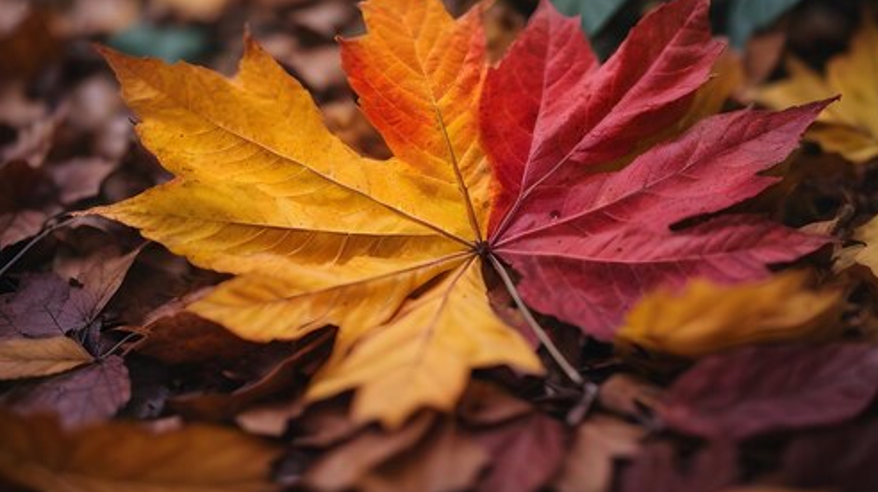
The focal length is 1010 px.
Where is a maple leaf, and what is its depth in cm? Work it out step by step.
Location: (452, 189)
Endpoints: (93, 211), (789, 152)
Apparent size = sqrt((789 - 93)**2 + (211 - 152)**2) = 698 px
True size ~ 14.9 cm
Depth = focal length * true size / apparent size = 1010 * 14.9 / 698 = 21.6 cm
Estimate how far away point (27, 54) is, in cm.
32.2
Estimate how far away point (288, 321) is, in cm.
19.7
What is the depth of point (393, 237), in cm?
21.6
